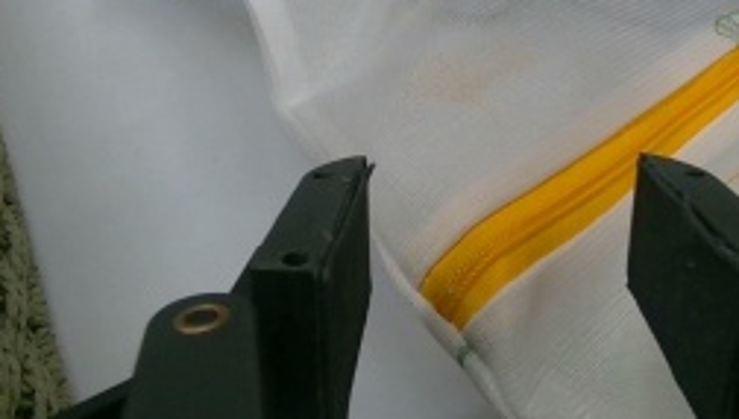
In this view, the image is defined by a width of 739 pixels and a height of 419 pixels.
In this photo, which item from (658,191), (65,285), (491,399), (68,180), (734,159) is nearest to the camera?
(658,191)

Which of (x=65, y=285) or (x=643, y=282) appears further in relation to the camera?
(x=65, y=285)

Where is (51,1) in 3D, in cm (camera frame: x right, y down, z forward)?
(-14.5, -9.6, 30.2)

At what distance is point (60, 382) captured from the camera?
160 mm

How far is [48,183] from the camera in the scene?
0.718 feet

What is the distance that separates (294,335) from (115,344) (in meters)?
0.112

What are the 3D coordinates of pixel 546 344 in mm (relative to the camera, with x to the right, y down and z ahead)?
(40, 30, 141)

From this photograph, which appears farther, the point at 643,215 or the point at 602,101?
the point at 602,101

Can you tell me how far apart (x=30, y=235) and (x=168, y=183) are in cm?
4.2

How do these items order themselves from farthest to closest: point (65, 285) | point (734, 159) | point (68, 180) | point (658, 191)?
point (68, 180)
point (65, 285)
point (734, 159)
point (658, 191)

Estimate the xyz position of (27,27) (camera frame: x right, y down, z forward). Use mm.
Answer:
(-148, -80, 290)

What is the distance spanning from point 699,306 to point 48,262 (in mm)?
178

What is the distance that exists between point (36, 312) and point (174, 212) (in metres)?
0.044

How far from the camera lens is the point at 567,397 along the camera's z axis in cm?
13.3

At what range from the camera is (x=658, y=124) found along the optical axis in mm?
170

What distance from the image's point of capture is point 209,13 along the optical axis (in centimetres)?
26.6

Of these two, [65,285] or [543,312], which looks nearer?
[543,312]

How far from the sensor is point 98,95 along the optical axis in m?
0.245

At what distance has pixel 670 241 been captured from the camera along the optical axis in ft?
0.281

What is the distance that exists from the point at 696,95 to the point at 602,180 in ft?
0.154

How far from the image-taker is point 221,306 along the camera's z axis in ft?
0.237

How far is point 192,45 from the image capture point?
10.00 inches

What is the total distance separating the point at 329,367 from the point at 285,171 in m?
0.125
